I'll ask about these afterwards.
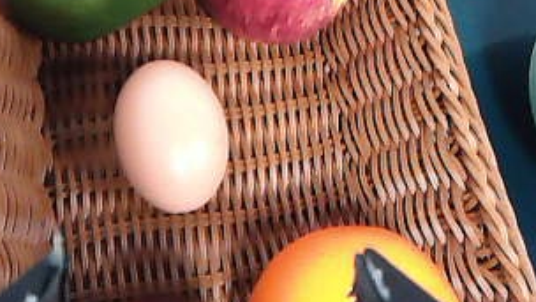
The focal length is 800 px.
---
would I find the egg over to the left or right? left
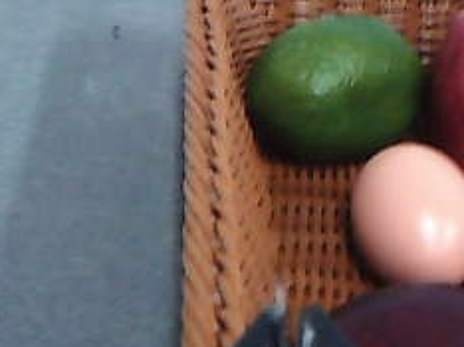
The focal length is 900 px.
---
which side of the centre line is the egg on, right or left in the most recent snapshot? right
